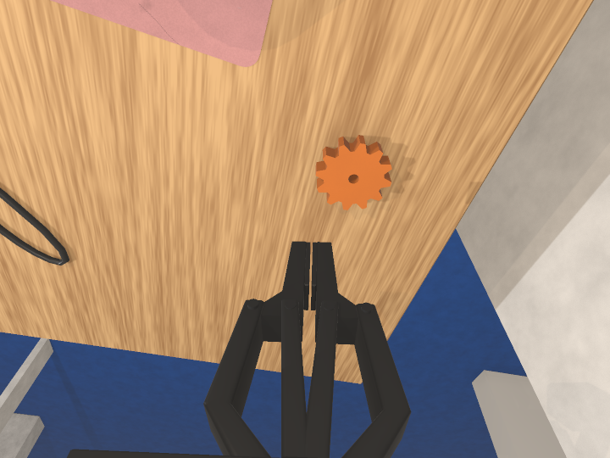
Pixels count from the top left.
**Which has the larger distance to the camera, the point at (395,315) or the gear at (353,164)?**
point at (395,315)

**what depth is the point at (109,374) at
I need it in centimetres.**
216.0

**Depth-wise, the point at (195,4) or the point at (228,235): which comes first?**
point at (195,4)

**Now determine: the point at (157,19) or the point at (213,194), which is farther from the camera?**
point at (213,194)

